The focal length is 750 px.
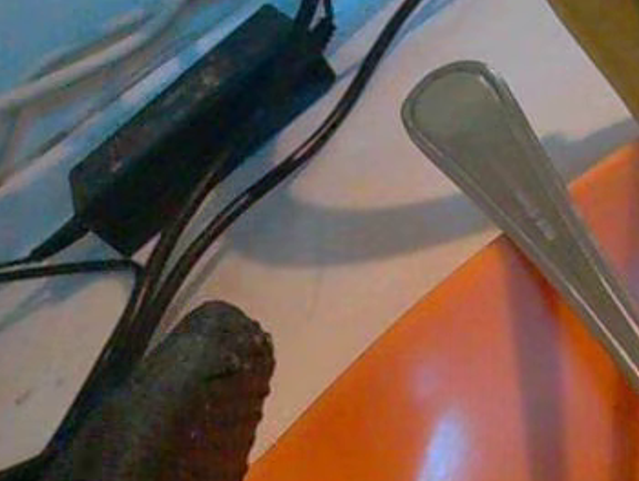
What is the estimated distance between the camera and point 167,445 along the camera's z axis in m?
0.074

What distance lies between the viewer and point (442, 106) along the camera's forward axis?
0.420 ft

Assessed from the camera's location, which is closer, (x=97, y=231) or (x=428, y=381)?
(x=428, y=381)

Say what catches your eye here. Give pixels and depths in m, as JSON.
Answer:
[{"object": "power adapter", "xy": [194, 123], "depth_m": 0.365}]

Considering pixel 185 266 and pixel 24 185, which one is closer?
pixel 185 266

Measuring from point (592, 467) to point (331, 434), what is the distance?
0.044 metres

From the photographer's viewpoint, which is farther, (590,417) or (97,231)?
(97,231)

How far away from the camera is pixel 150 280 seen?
333 mm

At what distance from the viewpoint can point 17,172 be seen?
418 millimetres

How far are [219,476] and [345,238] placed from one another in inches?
8.18

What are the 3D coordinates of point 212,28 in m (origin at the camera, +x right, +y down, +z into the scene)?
(-0.053, -0.107, 0.400)

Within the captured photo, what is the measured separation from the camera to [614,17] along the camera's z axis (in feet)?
0.383

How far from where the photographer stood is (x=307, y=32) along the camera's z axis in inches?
14.23

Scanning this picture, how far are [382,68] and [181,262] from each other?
130 mm

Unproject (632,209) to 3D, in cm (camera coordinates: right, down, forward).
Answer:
(5.1, -0.5, 11.7)

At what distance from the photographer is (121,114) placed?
1.340ft

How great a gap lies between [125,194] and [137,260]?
31mm

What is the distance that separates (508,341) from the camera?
0.391 feet
